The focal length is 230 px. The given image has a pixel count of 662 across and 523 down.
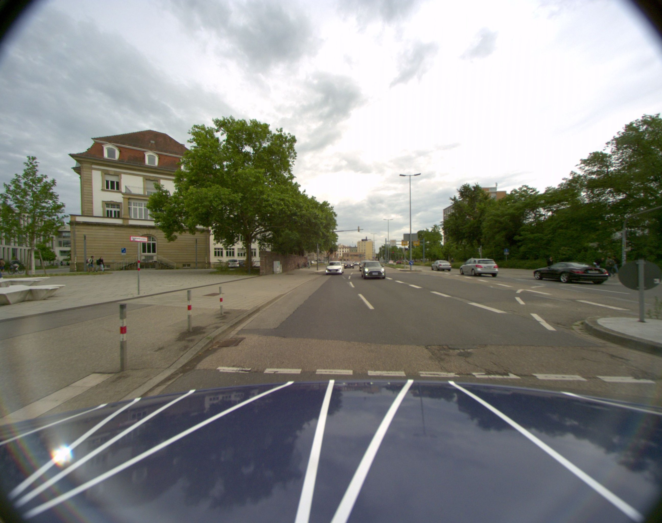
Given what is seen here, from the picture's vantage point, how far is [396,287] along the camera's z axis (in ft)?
45.1

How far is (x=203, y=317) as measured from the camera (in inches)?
259

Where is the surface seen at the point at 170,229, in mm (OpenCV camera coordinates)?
(-16519, -3488, 23686)

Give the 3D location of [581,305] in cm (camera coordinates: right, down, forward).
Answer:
(835, 138, 778)

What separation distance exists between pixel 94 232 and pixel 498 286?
4241cm

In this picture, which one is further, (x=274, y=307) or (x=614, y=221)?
(x=614, y=221)

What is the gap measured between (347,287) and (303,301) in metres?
4.77

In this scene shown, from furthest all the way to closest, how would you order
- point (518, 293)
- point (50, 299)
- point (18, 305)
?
1. point (518, 293)
2. point (50, 299)
3. point (18, 305)

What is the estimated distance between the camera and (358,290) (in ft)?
40.5

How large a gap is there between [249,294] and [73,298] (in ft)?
21.1

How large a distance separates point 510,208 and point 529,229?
478 cm

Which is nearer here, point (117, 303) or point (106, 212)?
point (117, 303)

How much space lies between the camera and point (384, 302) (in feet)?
29.5

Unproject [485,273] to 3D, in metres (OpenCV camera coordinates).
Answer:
(12.15, 0.73, 18.46)

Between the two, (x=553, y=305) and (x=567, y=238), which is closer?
(x=553, y=305)

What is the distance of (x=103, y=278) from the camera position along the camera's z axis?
16624 mm

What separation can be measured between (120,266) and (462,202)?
61.0m

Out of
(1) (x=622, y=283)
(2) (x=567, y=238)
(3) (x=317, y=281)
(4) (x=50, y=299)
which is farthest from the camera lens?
(2) (x=567, y=238)

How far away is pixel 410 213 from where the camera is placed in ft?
96.9

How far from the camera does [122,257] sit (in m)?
30.3

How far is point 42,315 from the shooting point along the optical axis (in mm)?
6469

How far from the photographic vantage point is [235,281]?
16.6m

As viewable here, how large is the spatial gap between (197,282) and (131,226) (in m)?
24.1
